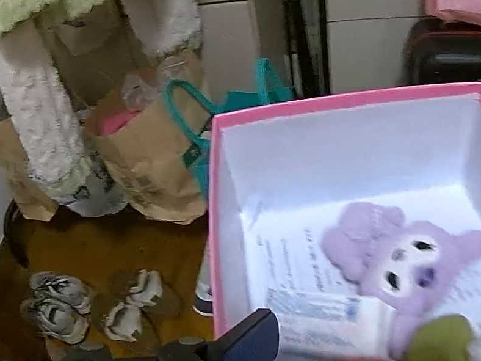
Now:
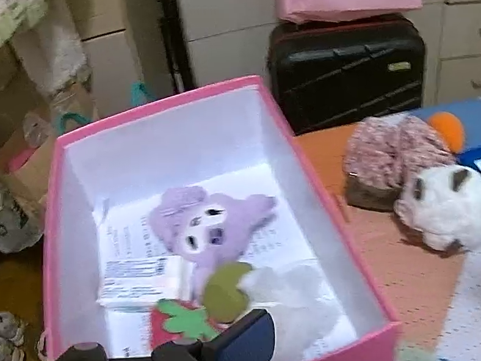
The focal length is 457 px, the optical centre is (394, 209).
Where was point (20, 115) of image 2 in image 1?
[119, 75]
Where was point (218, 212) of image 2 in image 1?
[428, 246]
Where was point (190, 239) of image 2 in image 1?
[390, 277]
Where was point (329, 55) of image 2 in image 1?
[478, 62]
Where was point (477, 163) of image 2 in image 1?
out of view
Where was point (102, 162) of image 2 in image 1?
[267, 156]
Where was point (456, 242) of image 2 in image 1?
out of view
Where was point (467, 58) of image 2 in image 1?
out of view
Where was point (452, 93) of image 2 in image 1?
out of view
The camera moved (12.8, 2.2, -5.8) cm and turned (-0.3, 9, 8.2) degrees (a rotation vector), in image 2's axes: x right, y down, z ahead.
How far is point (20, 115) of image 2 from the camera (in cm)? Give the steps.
Match in image 1: (119, 75)
Lens distortion: too large to triangulate
Depth: about 96.2 cm
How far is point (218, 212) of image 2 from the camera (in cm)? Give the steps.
Match in image 1: (428, 246)
Lens distortion: too large to triangulate
Depth: about 37.3 cm
